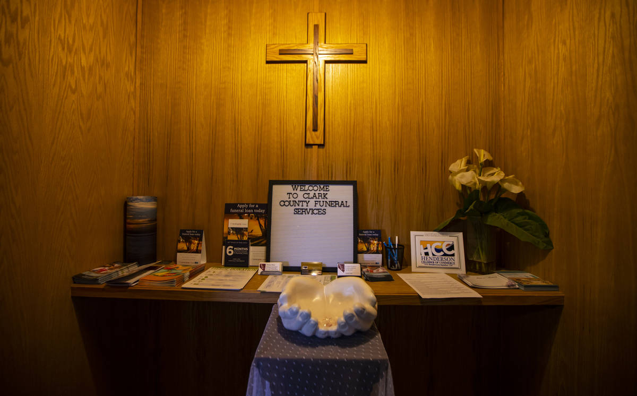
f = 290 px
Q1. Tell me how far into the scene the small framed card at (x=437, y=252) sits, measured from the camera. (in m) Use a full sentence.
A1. The estimated depth of the small framed card at (x=437, y=252) from the camera is 1.22 meters.

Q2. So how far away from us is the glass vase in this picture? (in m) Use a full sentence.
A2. The distance between the lens and the glass vase is 1.18 meters.

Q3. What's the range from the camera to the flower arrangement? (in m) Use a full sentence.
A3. The flower arrangement appears at a camera distance of 1.15 meters.

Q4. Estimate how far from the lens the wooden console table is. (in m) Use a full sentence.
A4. From the lens, the wooden console table is about 1.01 meters away.

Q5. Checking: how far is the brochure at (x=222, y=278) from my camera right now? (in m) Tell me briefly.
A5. The scene depth at the brochure at (x=222, y=278) is 1.11 meters.

